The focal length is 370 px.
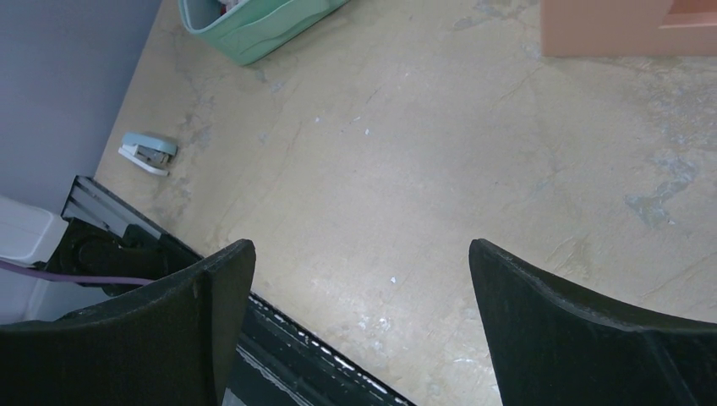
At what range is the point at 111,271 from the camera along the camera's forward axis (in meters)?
0.427

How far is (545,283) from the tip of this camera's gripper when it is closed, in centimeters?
7.3

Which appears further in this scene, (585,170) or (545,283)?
(585,170)

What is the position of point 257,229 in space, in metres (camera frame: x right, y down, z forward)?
(-0.136, 0.026, 0.463)

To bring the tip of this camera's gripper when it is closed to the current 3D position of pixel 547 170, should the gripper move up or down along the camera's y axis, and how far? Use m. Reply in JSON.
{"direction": "up", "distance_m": 0.050}

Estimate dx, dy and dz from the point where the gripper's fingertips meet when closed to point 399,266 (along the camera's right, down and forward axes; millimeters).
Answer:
(36, 43, 227)

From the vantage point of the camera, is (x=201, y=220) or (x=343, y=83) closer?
(x=343, y=83)

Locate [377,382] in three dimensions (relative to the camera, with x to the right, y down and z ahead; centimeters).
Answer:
(1.2, 17.5, 36.9)

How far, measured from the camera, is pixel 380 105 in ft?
1.348

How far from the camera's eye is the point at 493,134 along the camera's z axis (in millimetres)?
353

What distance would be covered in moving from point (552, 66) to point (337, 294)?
311 mm

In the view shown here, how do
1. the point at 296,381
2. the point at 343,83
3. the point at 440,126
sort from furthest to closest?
the point at 343,83
the point at 296,381
the point at 440,126

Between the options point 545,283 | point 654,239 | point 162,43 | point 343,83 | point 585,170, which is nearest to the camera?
point 545,283

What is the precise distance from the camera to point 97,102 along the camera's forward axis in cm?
63.1

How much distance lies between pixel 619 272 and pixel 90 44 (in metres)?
0.788

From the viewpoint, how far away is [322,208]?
426 millimetres

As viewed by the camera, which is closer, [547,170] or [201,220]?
[547,170]

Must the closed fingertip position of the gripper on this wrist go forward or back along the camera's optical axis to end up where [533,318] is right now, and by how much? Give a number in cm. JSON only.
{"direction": "back", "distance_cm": 5.5}

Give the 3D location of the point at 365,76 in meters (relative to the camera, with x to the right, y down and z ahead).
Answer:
(0.000, -0.153, 0.424)

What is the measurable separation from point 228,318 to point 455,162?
0.292m

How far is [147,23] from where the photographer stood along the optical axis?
0.644 meters

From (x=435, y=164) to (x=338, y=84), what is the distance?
161 millimetres

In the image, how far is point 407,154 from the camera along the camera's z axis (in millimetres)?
389

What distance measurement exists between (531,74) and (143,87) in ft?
1.963

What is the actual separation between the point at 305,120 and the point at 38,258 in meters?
0.316

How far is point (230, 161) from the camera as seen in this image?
500mm

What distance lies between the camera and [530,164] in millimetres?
336
